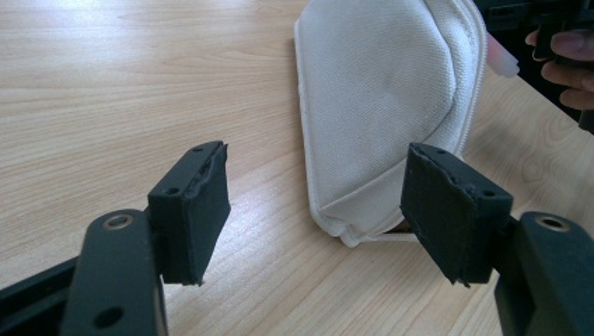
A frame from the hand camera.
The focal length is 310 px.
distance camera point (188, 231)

approximately 0.075m

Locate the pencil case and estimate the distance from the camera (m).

(381, 98), 0.135m

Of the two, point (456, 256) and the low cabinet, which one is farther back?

The camera can't see the low cabinet from here.

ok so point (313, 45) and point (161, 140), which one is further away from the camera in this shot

point (313, 45)

